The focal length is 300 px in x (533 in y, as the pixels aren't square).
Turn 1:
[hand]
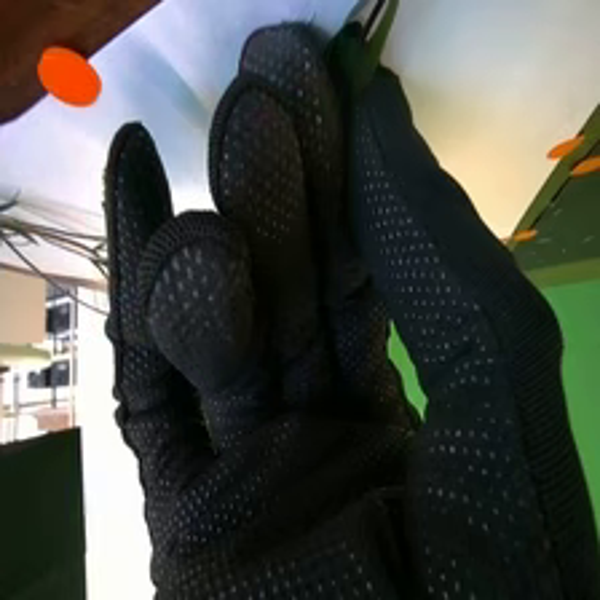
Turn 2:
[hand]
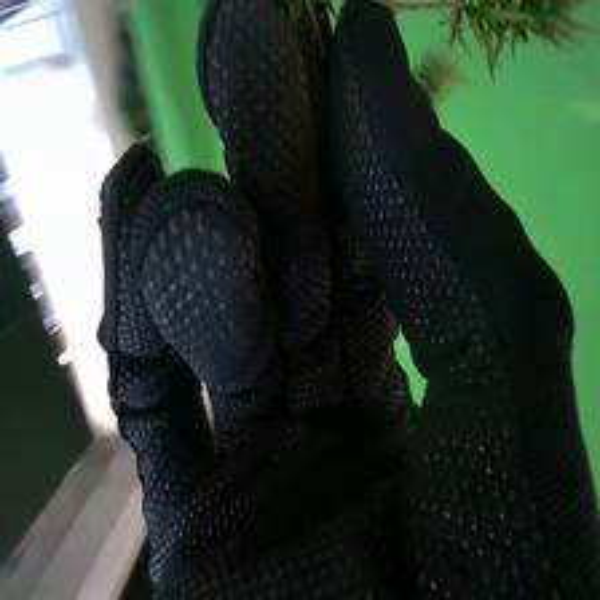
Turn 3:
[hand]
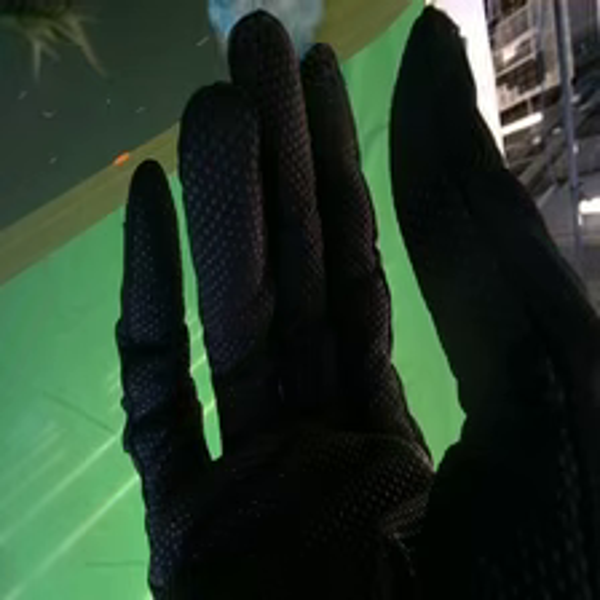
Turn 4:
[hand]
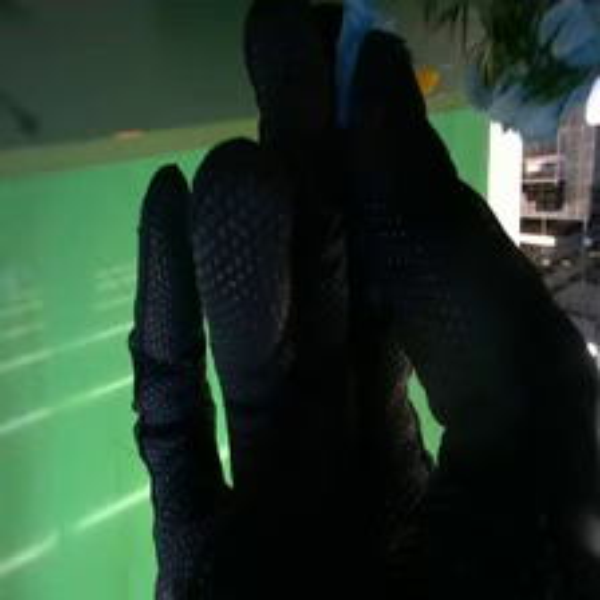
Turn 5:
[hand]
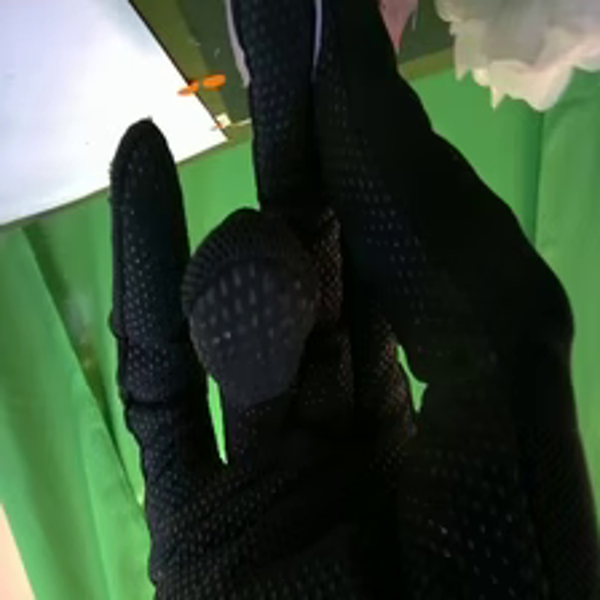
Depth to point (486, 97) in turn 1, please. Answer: It's 12.1 cm away.
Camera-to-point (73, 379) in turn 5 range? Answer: Somewhere near 71.9 cm.
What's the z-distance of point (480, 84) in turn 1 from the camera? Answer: The camera is 11.5 cm from point (480, 84) in turn 1.
